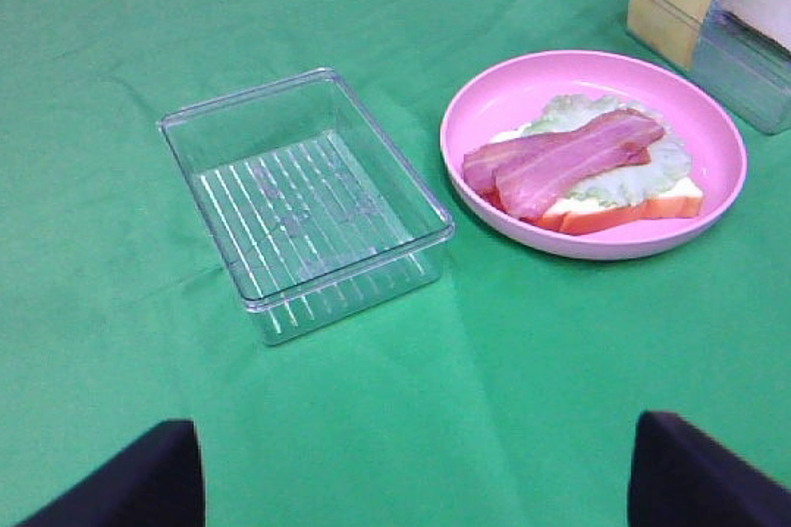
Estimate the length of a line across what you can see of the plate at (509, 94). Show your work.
True size ≈ 20.9 cm
Edges: (442, 154), (746, 154)
Size in pixels = 746 − 442 = 304 px
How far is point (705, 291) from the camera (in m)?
0.461
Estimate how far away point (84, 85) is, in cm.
61.1
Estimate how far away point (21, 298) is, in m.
0.460
